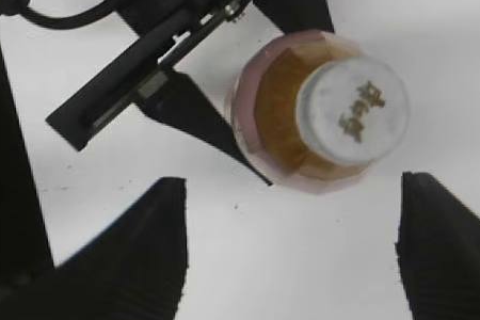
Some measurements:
lateral correction for the cap @ (353, 110)	right
the cap @ (353, 110) distance from lens	13.8 cm
